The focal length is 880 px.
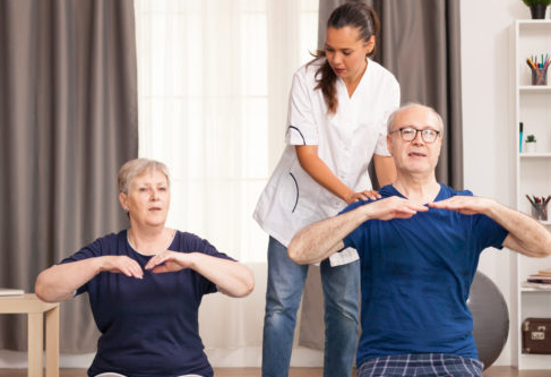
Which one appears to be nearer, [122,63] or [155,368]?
[155,368]

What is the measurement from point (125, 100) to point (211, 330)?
1.33 metres

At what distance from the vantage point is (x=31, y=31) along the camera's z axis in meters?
4.75

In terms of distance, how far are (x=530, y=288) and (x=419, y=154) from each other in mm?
2245

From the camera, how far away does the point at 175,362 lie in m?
2.72

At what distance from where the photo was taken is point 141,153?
484cm

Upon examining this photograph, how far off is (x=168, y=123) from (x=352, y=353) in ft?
6.78

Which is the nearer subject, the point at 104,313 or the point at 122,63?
the point at 104,313

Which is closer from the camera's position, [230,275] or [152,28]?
[230,275]

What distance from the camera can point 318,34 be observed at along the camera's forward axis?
4.69m

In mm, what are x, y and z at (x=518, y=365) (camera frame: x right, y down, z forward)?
(1263, 917, 4582)

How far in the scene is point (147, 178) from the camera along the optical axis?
2683 mm

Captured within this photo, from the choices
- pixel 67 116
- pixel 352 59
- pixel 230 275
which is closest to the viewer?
pixel 230 275

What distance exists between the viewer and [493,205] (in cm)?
240

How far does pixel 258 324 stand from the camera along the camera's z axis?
4772 mm

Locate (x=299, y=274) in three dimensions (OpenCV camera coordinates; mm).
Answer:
(88, 319, 3254)

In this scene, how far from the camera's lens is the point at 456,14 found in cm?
470

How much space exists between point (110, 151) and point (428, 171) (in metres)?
2.52

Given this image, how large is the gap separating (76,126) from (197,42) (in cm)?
81

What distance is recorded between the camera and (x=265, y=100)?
4858 mm

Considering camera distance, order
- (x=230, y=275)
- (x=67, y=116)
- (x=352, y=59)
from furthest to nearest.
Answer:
(x=67, y=116), (x=352, y=59), (x=230, y=275)

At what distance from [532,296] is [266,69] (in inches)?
74.7

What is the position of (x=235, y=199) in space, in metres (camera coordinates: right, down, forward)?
(-0.22, 0.06, 4.80)
